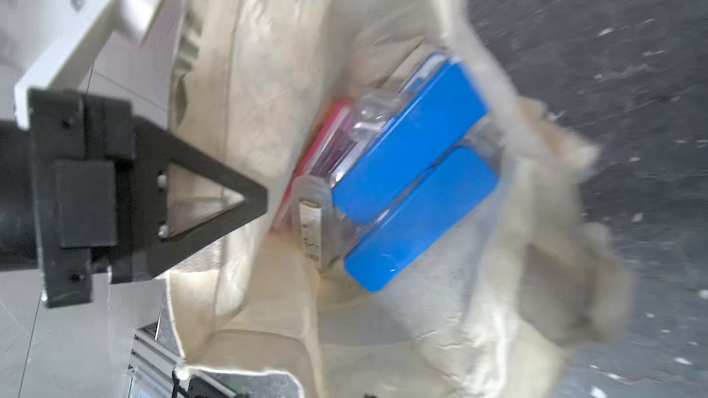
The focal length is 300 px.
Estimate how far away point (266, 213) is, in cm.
18.5
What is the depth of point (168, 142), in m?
0.14
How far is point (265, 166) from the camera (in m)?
0.20
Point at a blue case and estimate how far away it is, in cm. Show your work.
Pixel: (460, 182)
Edge pixels: (402, 201), (436, 239)
Size in pixels = √((436 − 402)² + (239 − 201)²) = 51 px
Actual size ≈ 4.9 cm
Distance from the camera = focal length × actual size / size in pixels = 300 × 4.9 / 51 = 28.8 cm
